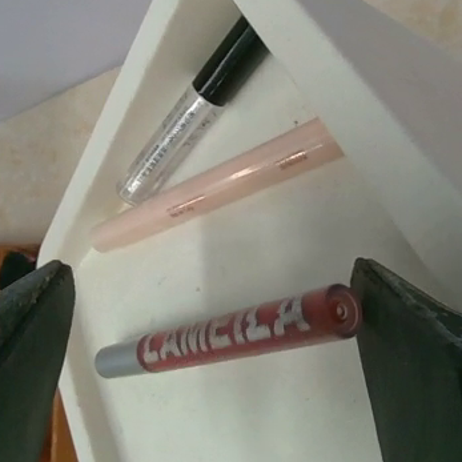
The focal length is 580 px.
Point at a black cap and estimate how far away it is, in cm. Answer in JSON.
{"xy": [233, 61], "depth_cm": 19.5}
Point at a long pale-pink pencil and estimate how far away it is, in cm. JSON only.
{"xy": [300, 151], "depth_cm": 17.4}
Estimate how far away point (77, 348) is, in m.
0.256
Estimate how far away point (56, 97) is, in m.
0.815
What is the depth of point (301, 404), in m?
0.172
